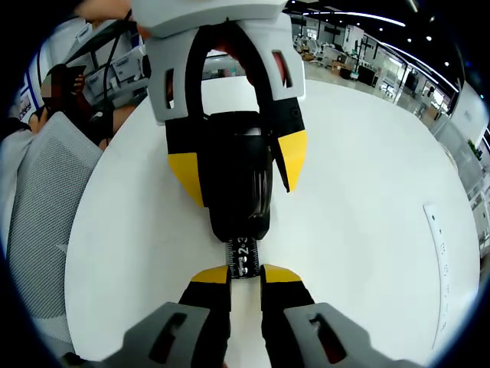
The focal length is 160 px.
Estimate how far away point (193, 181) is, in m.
0.105
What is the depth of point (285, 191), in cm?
16.7
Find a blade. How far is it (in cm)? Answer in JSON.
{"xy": [243, 257], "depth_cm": 11.6}
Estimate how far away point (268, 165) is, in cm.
9.3
